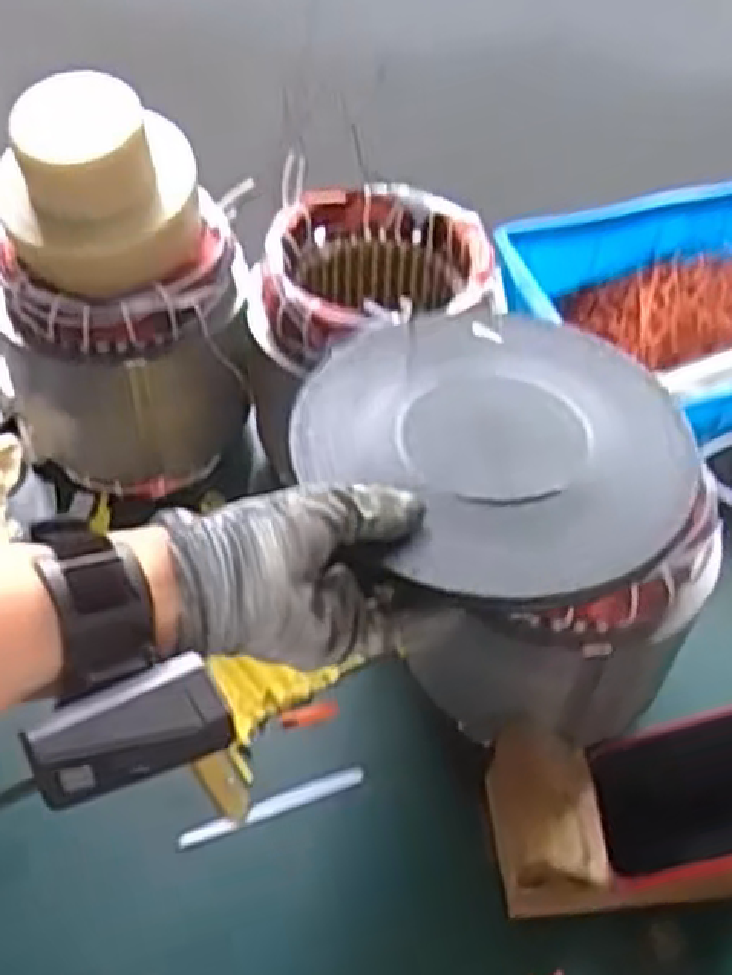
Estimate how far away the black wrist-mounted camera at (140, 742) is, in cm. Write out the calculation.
Endpoints: (33, 778), (220, 695)
Real size ≈ 7.2 cm
Size in the image = √((220 − 33)² + (778 − 695)²) = 205 px
Focal length ≈ 1100 px
Depth = focal length × real size ÷ size in the image = 1100 × 7.2 ÷ 205 = 38.6 cm
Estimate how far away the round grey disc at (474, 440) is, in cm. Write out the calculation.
Endpoints: (291, 466), (704, 466)
Real size ≈ 20.4 cm
Size in the image = 704 − 291 = 413 px
Depth = focal length × real size ÷ size in the image = 1100 × 20.4 ÷ 413 = 54.3 cm
